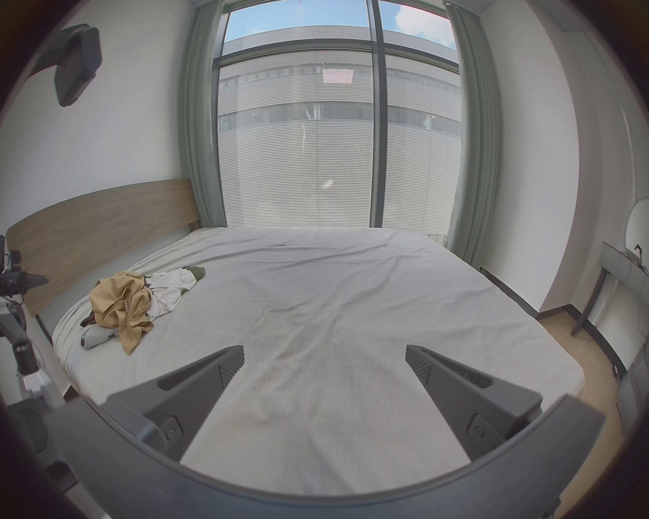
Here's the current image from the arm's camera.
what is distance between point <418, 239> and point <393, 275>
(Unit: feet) 2.1 feet or so.
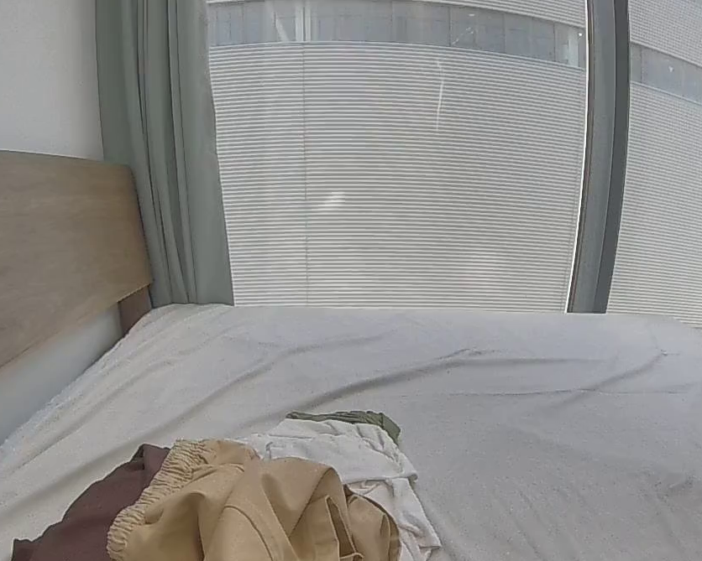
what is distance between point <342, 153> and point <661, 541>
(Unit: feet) 4.5 feet or so.
